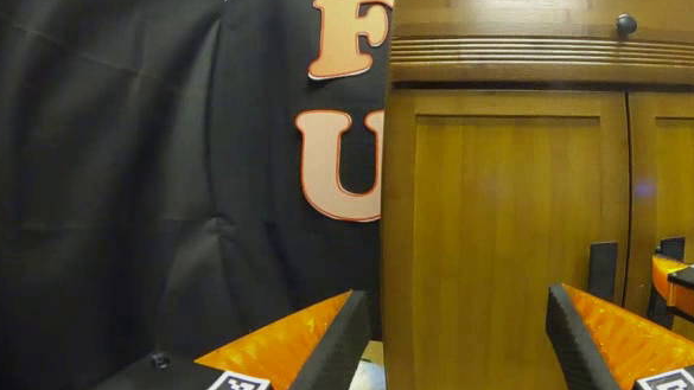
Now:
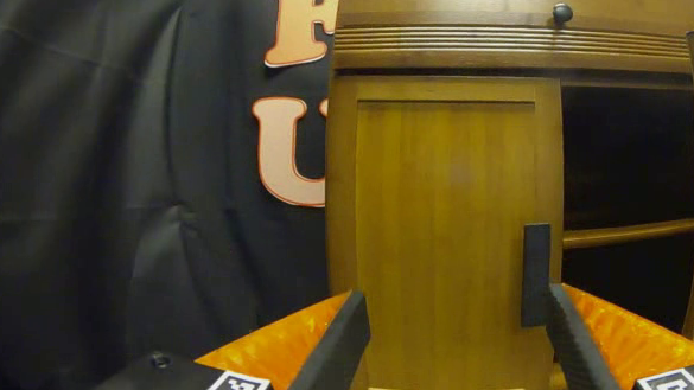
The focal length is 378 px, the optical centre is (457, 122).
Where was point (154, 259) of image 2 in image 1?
[191, 271]
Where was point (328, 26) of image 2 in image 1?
[373, 38]
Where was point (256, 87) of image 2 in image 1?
[300, 99]
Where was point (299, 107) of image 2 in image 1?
[344, 120]
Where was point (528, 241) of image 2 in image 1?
[594, 260]
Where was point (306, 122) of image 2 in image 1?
[351, 136]
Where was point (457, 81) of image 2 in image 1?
[520, 94]
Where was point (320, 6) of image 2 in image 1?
[364, 18]
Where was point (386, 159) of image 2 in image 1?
[446, 176]
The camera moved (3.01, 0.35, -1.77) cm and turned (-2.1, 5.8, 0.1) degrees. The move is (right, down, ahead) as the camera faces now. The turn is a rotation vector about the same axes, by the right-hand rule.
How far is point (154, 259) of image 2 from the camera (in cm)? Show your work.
In image 1: (191, 271)
Lens distortion: too large to triangulate
Depth ≈ 70.3 cm
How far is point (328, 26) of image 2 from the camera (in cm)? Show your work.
In image 1: (373, 38)
Lens distortion: too large to triangulate
Depth ≈ 96.0 cm
